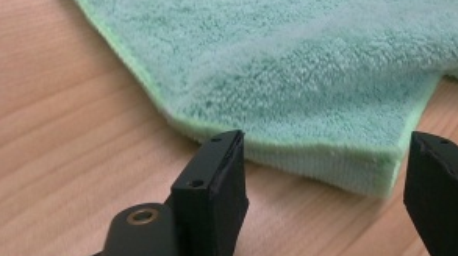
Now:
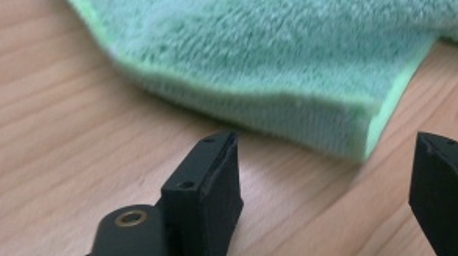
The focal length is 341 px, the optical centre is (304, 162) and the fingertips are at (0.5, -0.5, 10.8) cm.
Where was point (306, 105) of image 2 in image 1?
[339, 154]
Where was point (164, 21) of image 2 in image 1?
[209, 80]
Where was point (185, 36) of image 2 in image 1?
[227, 93]
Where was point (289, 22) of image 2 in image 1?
[316, 75]
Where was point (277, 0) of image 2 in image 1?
[305, 58]
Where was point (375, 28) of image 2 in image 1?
[389, 75]
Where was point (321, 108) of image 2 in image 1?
[352, 156]
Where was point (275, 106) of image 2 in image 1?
[311, 155]
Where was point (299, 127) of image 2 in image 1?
[331, 171]
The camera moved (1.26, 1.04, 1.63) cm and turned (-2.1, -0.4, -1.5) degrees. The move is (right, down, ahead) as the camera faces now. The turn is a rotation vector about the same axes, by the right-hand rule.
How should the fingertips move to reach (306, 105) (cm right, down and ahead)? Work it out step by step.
Same point in image 1: (339, 154)
Lens distortion: small
Without the rotation = (339, 154) rotated by (2.1, 0.4, 1.5) degrees = (342, 142)
Disparity in y = 142 - 105 = 37 px
Pixels from centre = 142 - 162 = -20 px
Depth = (focal length × move down - pixels from centre × move ahead) / disparity = (341 × 1.04 - (-20) × 1.63) / 37 = (354.64 - (-32.6)) / 37 = 387.24 / 37 = 10.5 cm
Right of the camera = (x - centre x) × depth / focal length = (306 - 304) × 10.5 / 341 = 0.1 cm
Down from the camera = (y - centre y) × depth / focal length = (105 - 162) × 10.5 / 341 = -1.8 cm
Offset = (right, down, depth) - fingertips = (0.1, -1.8, 10.5) - (0.5, -0.5, 10.8) = (-0.4, -1.3, -0.3) cm
Would closing now pinch that exact spot? maybe
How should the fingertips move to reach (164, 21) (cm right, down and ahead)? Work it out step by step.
Same point in image 1: (209, 80)
Lens distortion: small
Without the rotation = (209, 80) rotated by (2.1, 0.4, 1.5) degrees = (213, 64)
Disparity in x = 213 - 164 = 49 px
Pixels from centre = 213 - 304 = -91 px
Depth = (focal length × move right - pixels from centre × move ahead) / disparity = (341 × 1.26 - (-91) × 1.63) / 49 = (429.66 - (-148.33)) / 49 = 577.99 / 49 = 11.8 cm
Right of the camera = (x - centre x) × depth / focal length = (164 - 304) × 11.8 / 341 = -4.8 cm
Down from the camera = (y - centre y) × depth / focal length = (21 - 162) × 11.8 / 341 = -4.9 cm
Offset = (right, down, depth) - fingertips = (-4.8, -4.9, 11.8) - (0.5, -0.5, 10.8) = (-5.3, -4.4, 1.0) cm
Would closing now pinch that exact spot? no
